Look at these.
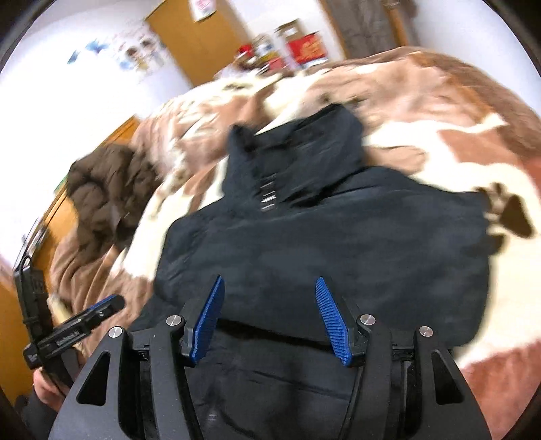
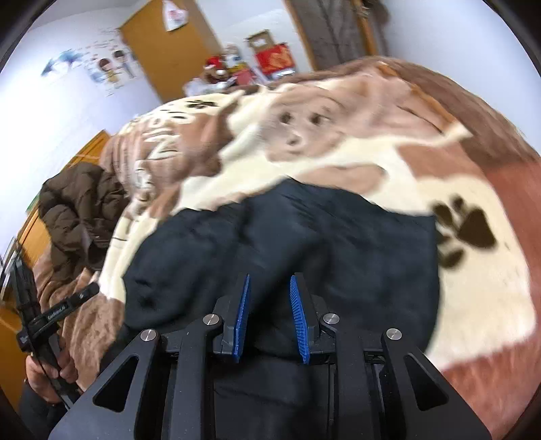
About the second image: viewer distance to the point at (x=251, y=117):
0.516 m.
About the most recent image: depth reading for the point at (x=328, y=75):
0.729 m.
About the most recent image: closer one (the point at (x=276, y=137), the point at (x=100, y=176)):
The point at (x=276, y=137).
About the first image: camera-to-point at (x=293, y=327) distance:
0.187 m.
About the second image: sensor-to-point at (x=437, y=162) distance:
0.266 m.
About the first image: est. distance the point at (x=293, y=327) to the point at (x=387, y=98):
0.525 m.
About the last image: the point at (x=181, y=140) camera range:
0.573 m.
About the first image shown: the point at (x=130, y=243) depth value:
0.563 m.
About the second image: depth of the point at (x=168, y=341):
0.064 m.
